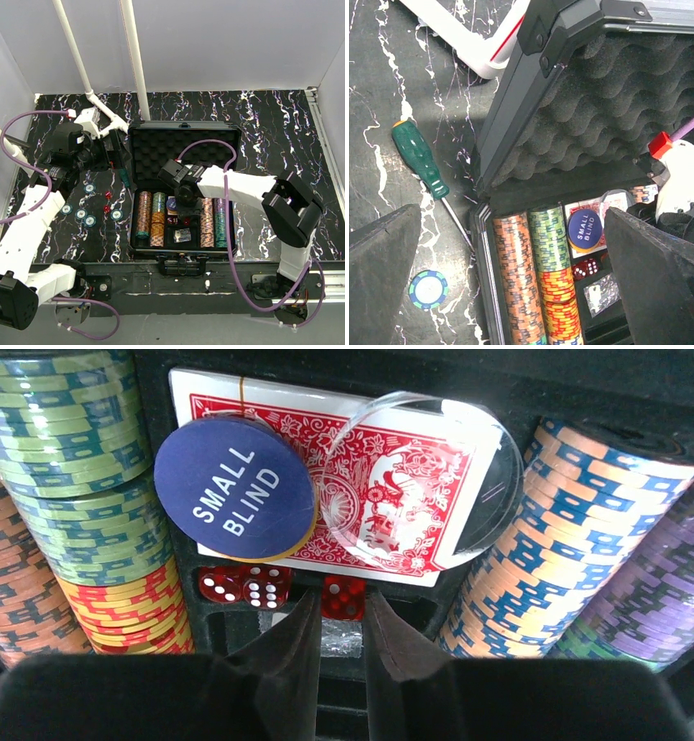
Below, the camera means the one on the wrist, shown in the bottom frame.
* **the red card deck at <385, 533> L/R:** right
